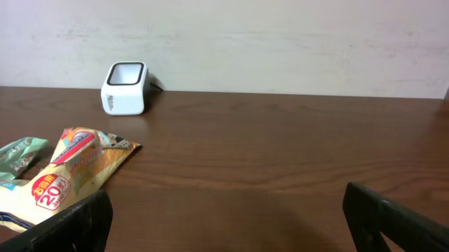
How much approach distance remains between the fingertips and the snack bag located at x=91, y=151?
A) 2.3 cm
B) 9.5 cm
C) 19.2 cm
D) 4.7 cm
C)
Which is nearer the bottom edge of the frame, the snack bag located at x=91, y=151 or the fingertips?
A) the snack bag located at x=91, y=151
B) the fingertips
B)
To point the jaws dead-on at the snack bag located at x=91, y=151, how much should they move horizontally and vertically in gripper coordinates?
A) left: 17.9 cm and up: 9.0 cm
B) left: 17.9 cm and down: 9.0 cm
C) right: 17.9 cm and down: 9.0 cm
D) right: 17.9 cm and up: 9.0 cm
B)
